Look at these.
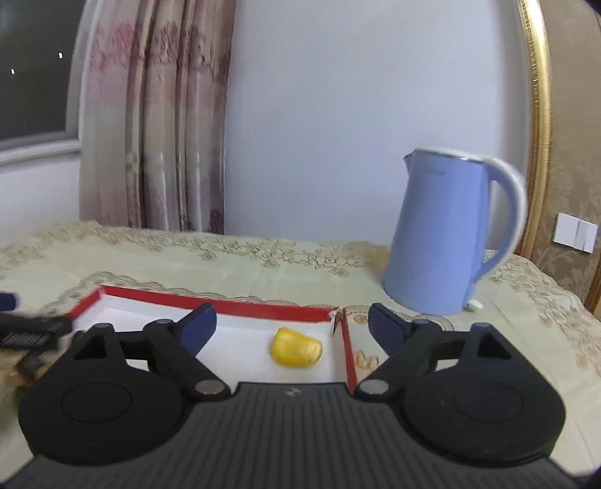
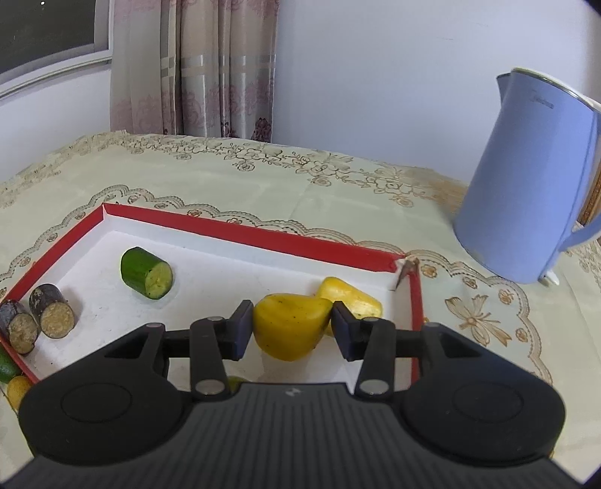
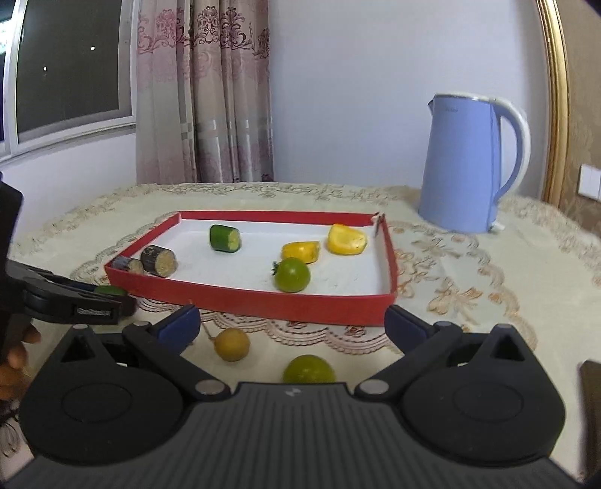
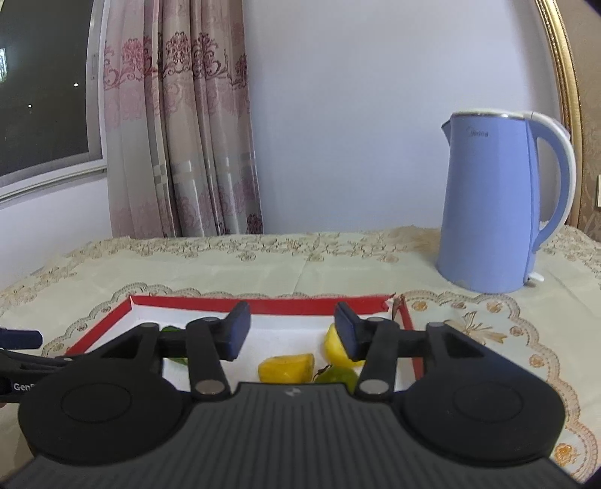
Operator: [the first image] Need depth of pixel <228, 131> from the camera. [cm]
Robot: Approximately 126.7 centimetres.
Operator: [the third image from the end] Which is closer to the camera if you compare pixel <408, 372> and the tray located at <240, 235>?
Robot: Pixel <408, 372>.
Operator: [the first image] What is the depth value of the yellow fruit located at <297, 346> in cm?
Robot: Approximately 25.9 centimetres.
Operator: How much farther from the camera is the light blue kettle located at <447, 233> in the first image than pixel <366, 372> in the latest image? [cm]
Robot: 27.3 centimetres.
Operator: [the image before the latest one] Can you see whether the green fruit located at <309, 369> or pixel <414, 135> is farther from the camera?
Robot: Pixel <414, 135>.
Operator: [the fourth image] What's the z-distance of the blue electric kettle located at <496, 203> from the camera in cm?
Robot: Approximately 27.0 centimetres.
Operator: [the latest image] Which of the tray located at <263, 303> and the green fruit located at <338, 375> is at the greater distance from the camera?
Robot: The tray.
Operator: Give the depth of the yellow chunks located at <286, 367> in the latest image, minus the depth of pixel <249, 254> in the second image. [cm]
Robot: -4.3 centimetres.
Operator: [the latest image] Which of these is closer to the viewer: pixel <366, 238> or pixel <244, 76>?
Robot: Pixel <366, 238>.
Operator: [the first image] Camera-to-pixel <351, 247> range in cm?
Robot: Approximately 59.9 centimetres.
